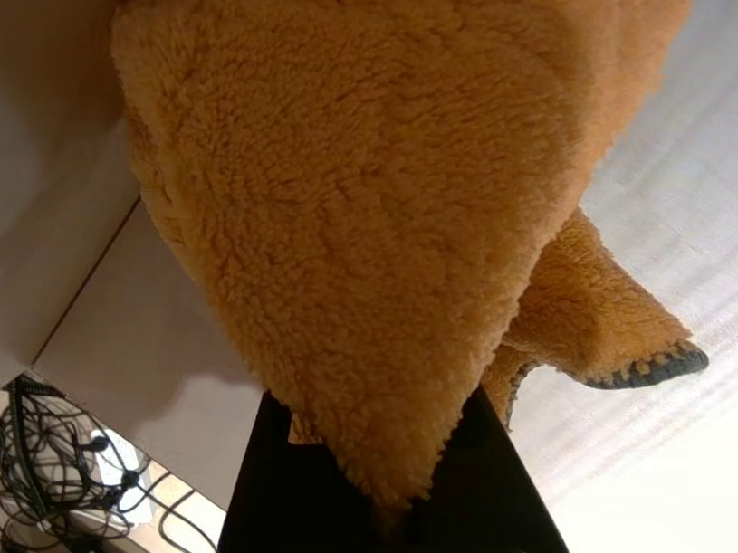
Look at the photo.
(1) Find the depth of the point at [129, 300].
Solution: 22.7 cm
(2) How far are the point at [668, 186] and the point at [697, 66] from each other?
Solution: 3.7 cm
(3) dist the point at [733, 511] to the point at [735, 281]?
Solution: 9.9 cm
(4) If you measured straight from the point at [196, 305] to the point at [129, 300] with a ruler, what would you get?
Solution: 2.8 cm
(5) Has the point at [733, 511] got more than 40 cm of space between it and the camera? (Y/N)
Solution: N
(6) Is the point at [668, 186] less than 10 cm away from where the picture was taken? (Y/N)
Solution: N
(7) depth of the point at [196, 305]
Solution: 22.8 cm
